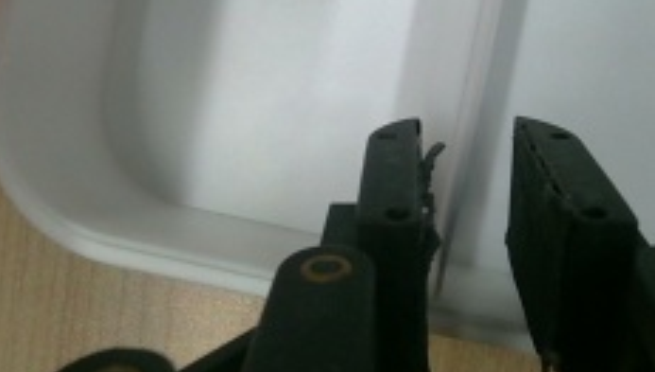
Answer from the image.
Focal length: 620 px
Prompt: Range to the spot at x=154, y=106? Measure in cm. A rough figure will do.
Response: Somewhere near 13 centimeters.

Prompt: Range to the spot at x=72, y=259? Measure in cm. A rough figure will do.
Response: Somewhere near 14 centimeters.

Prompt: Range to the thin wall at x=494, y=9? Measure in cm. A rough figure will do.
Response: Somewhere near 12 centimeters.

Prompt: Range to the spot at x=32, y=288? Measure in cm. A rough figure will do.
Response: Somewhere near 14 centimeters.

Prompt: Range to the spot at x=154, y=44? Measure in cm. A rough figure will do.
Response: Somewhere near 13 centimeters.

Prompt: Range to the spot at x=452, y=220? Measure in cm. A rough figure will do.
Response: Somewhere near 11 centimeters.

